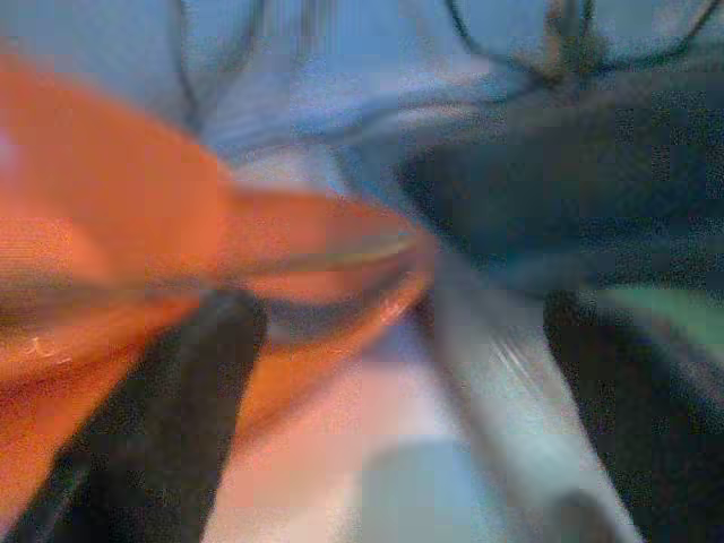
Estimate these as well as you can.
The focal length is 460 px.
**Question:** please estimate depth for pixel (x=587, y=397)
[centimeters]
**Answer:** 8.5 centimetres

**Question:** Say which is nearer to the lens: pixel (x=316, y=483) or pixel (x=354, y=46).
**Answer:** pixel (x=316, y=483)

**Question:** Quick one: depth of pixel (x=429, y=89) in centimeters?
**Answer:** 47.6 centimetres

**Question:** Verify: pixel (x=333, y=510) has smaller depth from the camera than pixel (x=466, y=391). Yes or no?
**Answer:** yes

